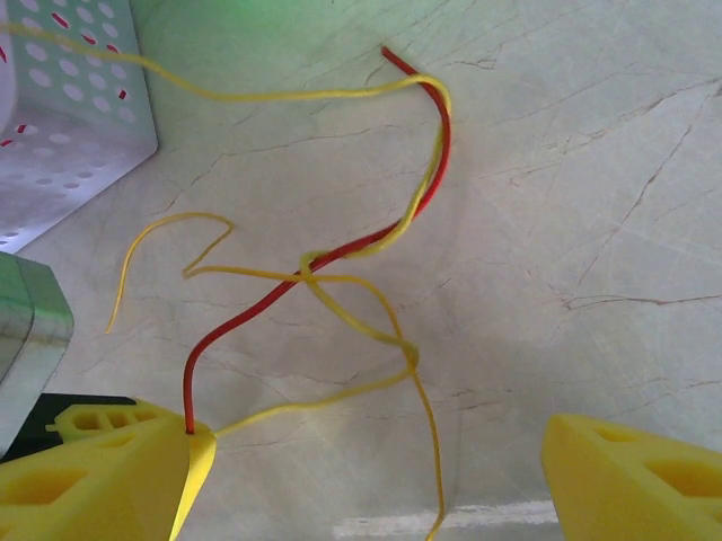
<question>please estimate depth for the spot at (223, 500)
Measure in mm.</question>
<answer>I'd say 230 millimeters.</answer>
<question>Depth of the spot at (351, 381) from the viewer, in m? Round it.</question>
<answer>The depth is 0.20 meters.</answer>
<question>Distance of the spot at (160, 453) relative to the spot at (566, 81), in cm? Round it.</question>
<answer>Estimated: 18 centimeters.</answer>
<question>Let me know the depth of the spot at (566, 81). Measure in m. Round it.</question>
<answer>About 0.16 meters from the camera.</answer>
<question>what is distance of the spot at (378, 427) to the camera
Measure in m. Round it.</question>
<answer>Somewhere near 0.19 meters.</answer>
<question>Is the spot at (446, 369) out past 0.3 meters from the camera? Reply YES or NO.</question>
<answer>NO</answer>
